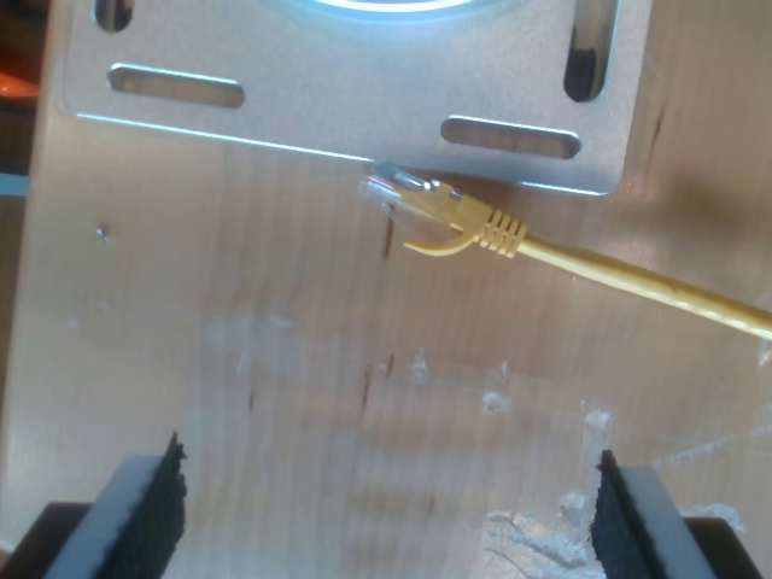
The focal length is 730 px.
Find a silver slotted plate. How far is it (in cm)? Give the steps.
Position in the image: (363, 98)
Endpoints: (56, 97), (635, 97)
Apparent size = 635 − 56 = 579 px
Real size ≈ 12.9 cm
Distance from the camera = focal length × real size / apparent size = 730 × 12.9 / 579 = 16.3 cm
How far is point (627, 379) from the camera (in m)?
0.173
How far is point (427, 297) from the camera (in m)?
0.172
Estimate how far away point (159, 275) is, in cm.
17.4
